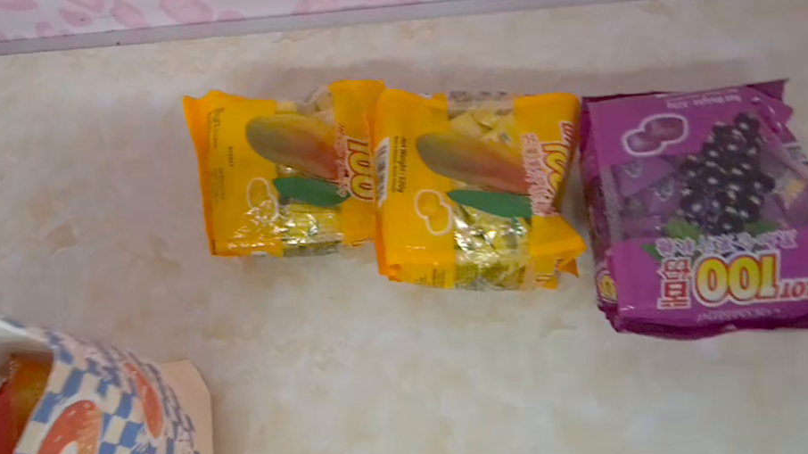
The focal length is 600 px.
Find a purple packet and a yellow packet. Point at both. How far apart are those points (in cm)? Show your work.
Purple packet: at (721, 250), depth ≈ 35.9 cm
Yellow packet: at (471, 157), depth ≈ 42.0 cm
Gap across the image ≈ 14.6 cm
Depth gap = 42.0 − 35.9 = 6.1 cm
Distance = √(gap across the image² + depth gap²) = √(14.6² + 6.1²) = 15.8 cm
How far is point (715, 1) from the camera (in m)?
0.498
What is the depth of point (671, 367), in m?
0.403
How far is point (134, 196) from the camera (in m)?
0.592
